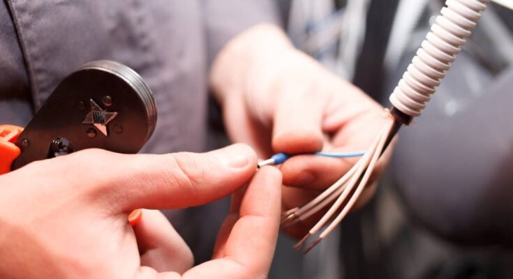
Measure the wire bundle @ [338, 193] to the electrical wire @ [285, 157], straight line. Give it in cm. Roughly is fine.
approx. 3 centimeters
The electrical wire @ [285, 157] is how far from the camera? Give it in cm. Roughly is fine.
approx. 30 centimeters
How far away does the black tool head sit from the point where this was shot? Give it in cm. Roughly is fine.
approx. 25 centimeters
